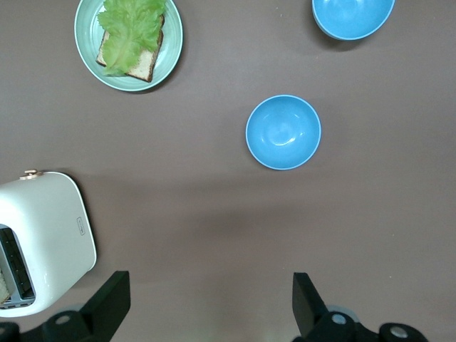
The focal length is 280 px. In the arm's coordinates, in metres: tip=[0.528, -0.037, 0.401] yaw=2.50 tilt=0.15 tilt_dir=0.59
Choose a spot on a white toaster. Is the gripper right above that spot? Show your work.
White toaster: at (48, 251)
Going straight down, the gripper lands at: (235, 158)
Offset right in the picture ≈ -0.309 m
Offset up in the picture ≈ -0.127 m
Picture right, in the arm's axes = (cos(yaw), sin(yaw)) = (cos(2.50), sin(2.50)) = (-0.801, 0.598)
Picture up, in the arm's axes = (-sin(yaw), cos(yaw)) = (-0.598, -0.801)
Move = offset right · picture right + offset up · picture up = -0.309 · (-0.801, 0.598) + (-0.127) · (-0.598, -0.801) = (0.323, -0.083) m
Goal = tip + move = (0.528, -0.037) + (0.323, -0.083) = (0.851, -0.120) m
Length of the move = √(0.323² + (-0.083)²) = 0.333 m
Lined up (within 0.02 m)? 0.333 ≥ 0.02, so no
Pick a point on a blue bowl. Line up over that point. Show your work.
Blue bowl: at (283, 127)
Going straight down, the gripper lands at: (235, 158)
Offset right in the picture ≈ 0.095 m
Offset up in the picture ≈ 0.061 m
Picture right, in the arm's axes = (cos(yaw), sin(yaw)) = (cos(2.50), sin(2.50)) = (-0.801, 0.598)
Picture up, in the arm's axes = (-sin(yaw), cos(yaw)) = (-0.598, -0.801)
Move = offset right · picture right + offset up · picture up = 0.095 · (-0.801, 0.598) + 0.061 · (-0.598, -0.801) = (-0.113, 0.008) m
Goal = tip + move = (0.528, -0.037) + (-0.113, 0.008) = (0.415, -0.029) m
Length of the move = √((-0.113)² + 0.008²) = 0.113 m
Lined up before the move (within 0.02 m)? 0.113 ≥ 0.02, so no
